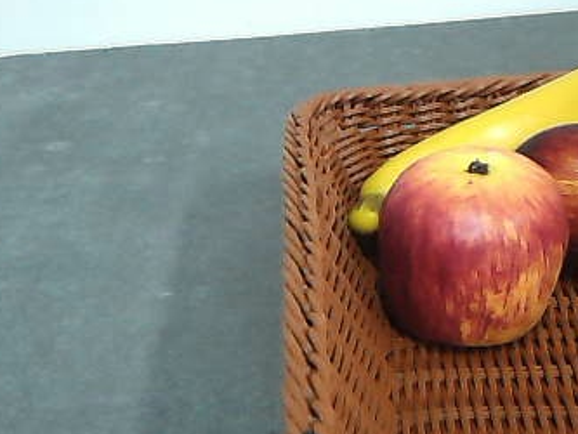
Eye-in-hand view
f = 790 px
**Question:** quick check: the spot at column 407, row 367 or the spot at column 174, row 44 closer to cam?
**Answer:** the spot at column 407, row 367

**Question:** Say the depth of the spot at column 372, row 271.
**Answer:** 13.3 inches

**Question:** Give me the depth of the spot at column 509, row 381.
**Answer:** 11.3 inches

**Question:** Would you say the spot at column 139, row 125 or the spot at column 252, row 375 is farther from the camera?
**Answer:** the spot at column 139, row 125

